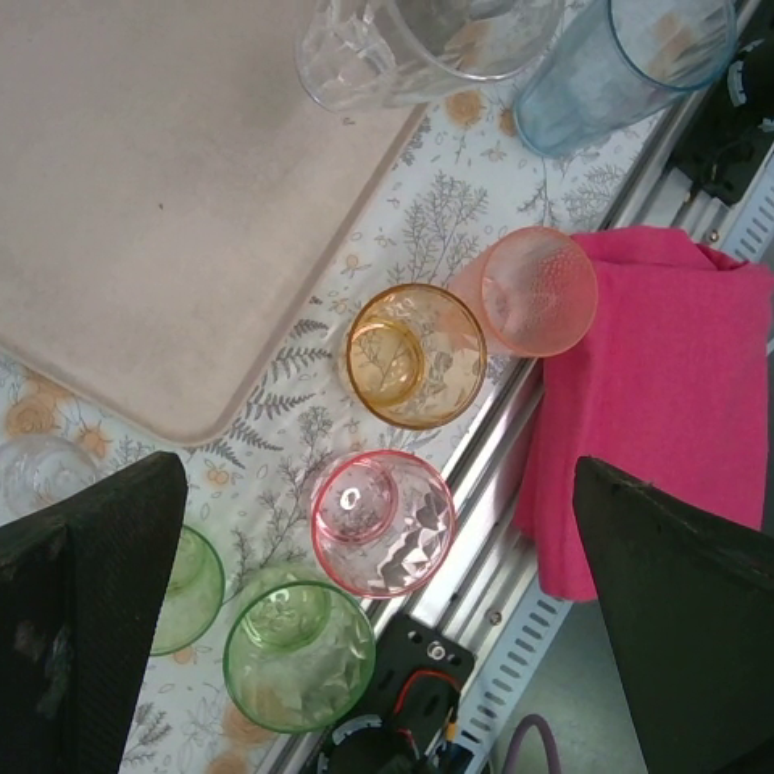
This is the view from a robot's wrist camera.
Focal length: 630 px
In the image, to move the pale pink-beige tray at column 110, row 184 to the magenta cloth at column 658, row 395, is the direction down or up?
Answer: down
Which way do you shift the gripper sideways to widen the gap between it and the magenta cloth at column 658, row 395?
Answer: left
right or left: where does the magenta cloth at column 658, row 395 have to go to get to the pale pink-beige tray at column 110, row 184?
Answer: left
